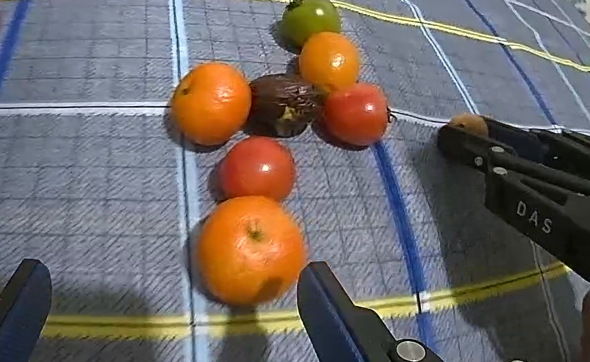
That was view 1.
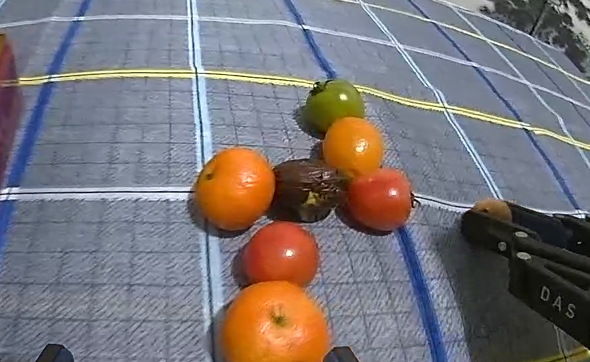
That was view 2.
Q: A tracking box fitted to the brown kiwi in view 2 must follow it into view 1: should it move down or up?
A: up
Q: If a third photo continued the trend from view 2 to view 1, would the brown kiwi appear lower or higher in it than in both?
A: higher
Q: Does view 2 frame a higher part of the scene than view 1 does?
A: yes
